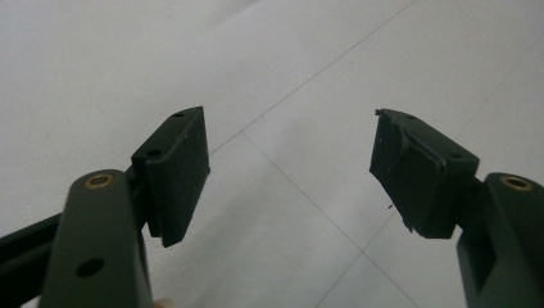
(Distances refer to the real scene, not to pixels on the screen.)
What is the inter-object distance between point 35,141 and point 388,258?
0.652ft

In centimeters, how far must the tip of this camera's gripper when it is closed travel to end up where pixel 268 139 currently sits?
5.8

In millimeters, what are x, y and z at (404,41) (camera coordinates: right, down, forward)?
(99, -84, 207)

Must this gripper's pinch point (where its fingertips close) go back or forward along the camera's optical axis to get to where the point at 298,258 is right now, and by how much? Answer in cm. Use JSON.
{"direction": "forward", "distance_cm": 2.9}

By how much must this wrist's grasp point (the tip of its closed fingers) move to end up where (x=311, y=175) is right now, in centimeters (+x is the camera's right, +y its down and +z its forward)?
(1.7, 1.6, 5.0)

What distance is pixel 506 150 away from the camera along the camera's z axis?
0.172 meters

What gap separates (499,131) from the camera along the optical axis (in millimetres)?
178

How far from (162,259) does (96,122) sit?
0.089 m

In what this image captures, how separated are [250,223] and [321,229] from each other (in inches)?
1.44

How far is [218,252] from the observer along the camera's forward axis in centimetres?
13.5

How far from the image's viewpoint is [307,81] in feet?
0.612

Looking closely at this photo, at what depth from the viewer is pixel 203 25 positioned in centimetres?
20.2

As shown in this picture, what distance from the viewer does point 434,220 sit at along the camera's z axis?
82 millimetres

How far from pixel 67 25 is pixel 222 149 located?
147mm

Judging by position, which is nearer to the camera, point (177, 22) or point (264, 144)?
point (264, 144)

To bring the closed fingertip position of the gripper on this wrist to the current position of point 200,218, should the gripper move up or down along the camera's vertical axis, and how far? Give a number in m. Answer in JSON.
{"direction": "down", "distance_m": 0.038}

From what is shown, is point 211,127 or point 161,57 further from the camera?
point 161,57

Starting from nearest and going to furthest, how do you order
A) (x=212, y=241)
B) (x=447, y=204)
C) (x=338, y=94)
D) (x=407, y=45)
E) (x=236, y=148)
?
1. (x=447, y=204)
2. (x=212, y=241)
3. (x=236, y=148)
4. (x=338, y=94)
5. (x=407, y=45)

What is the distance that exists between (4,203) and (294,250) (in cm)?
14.5

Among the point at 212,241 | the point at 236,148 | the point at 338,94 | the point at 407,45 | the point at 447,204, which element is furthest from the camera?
the point at 407,45

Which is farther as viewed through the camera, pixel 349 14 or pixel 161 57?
pixel 349 14

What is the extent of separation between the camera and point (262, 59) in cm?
19.2

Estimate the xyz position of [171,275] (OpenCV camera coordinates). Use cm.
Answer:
(-4.7, 5.6, 12.9)

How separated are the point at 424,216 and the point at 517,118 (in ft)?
0.526

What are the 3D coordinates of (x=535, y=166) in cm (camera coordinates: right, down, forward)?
(16.1, 0.7, 17.0)

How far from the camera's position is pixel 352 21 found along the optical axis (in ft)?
0.696

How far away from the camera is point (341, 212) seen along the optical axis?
0.149m
